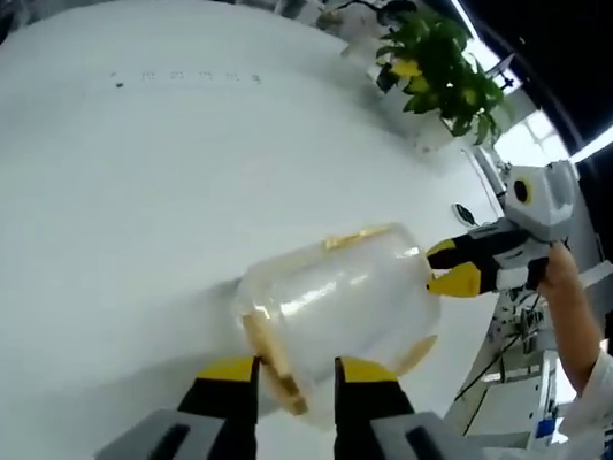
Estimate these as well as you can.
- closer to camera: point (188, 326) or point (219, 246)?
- point (188, 326)
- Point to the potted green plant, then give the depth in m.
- (439, 69), 0.355 m
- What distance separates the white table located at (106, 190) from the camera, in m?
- 0.156 m
